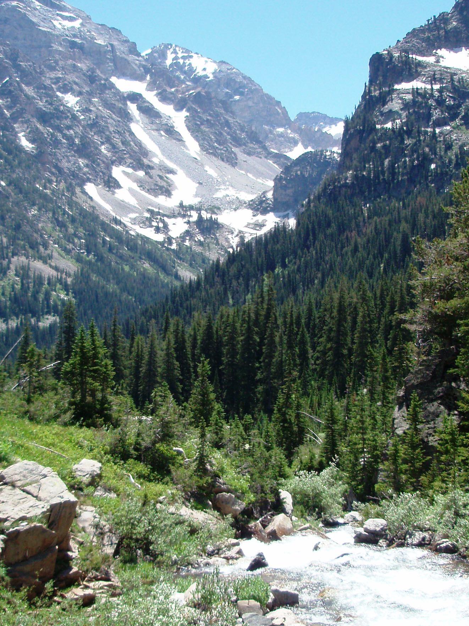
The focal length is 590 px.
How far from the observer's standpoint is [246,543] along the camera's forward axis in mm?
24397

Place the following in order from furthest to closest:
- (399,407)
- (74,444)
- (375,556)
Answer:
(399,407) → (74,444) → (375,556)

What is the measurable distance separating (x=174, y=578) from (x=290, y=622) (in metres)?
4.53

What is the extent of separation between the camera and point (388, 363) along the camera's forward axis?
72.1 metres

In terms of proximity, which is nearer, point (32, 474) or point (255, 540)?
point (32, 474)

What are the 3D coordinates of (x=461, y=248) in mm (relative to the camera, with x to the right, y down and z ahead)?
(10195, -2892, 26324)

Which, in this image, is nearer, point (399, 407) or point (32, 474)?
point (32, 474)

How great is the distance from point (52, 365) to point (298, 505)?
2140 centimetres

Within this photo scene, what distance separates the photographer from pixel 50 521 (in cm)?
1412

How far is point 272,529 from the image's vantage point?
25912 millimetres

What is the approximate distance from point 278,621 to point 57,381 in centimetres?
2528

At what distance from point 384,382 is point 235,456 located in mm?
37858

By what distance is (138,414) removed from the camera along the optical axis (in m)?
31.3

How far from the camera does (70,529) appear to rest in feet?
49.8

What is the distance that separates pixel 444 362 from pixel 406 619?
18.3 meters

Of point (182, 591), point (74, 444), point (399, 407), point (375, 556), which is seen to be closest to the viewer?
point (182, 591)

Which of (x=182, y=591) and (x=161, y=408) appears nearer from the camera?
(x=182, y=591)

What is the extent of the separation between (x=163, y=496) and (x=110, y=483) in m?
3.21

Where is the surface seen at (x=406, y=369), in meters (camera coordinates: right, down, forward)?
(20.31, 6.75, 69.74)

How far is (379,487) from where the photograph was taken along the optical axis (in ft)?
95.8

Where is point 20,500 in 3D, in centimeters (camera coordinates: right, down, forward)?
(-505, 444, 1425)

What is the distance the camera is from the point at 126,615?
40.8ft

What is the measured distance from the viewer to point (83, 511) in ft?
58.7
